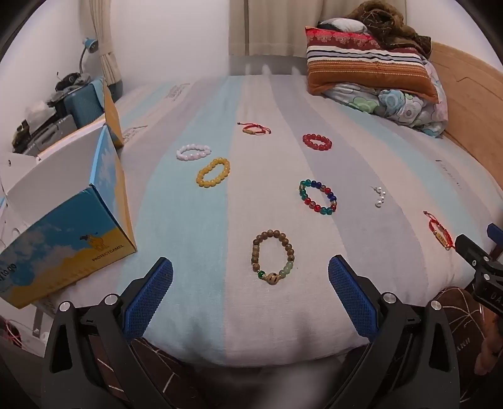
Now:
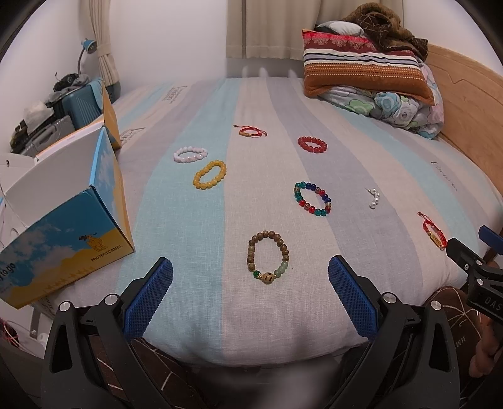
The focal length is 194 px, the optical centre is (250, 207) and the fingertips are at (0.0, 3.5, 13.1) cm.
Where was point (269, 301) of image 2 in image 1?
[273, 302]
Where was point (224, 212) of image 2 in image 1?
[227, 211]
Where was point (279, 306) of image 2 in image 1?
[283, 307]
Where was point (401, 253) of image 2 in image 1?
[406, 253]
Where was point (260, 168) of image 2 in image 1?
[263, 166]
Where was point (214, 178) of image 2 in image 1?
[218, 176]
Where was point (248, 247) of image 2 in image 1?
[253, 246]
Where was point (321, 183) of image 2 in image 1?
[326, 181]
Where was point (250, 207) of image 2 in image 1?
[254, 206]
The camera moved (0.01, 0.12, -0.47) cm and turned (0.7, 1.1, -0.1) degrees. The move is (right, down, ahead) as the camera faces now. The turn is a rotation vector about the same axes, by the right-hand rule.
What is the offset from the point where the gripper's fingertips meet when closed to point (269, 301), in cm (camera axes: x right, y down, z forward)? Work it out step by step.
In image 1: (273, 302)
Lens distortion: small
With the camera's turn undone = (273, 302) rotated by (-0.7, -1.1, 0.1) degrees = (269, 305)
Disparity in y = 305 - 301 = 4 px, too small to triangulate
Depth by eye ≈ 18.8 cm
Right of the camera ≈ 2.1 cm
Down from the camera ≈ 10.0 cm
From the fingertips = (right, down, depth) - fingertips = (2.1, 10.0, 18.8) - (0.0, 3.5, 13.1) = (2.1, 6.5, 5.7) cm
Is that point where the fingertips would close? no
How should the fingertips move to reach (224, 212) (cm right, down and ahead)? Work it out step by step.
In image 1: (227, 211)
Lens distortion: small
With the camera's turn undone = (227, 211) rotated by (-0.7, -1.1, 0.1) degrees = (223, 213)
Disparity in x = 223 - 224 = -1 px, too small to triangulate
Depth by eye ≈ 27.6 cm
Right of the camera = (x - centre x) * depth / focal length = (224 - 250) * 27.6 / 194 = -3.7 cm
Down from the camera = (y - centre y) * depth / focal length = (212 - 207) * 27.6 / 194 = 0.7 cm
From the fingertips = (right, down, depth) - fingertips = (-3.7, 0.7, 27.6) - (0.0, 3.5, 13.1) = (-3.7, -2.8, 14.5) cm
Is that point where the fingertips would close? no
